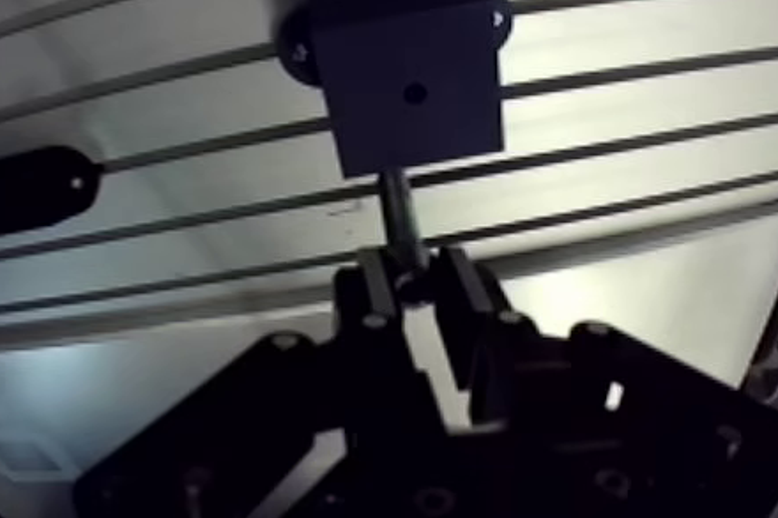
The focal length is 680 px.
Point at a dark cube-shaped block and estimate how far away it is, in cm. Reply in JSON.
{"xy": [405, 50], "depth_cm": 26.4}
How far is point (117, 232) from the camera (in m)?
0.425
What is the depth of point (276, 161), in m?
0.385
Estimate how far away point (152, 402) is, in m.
0.519
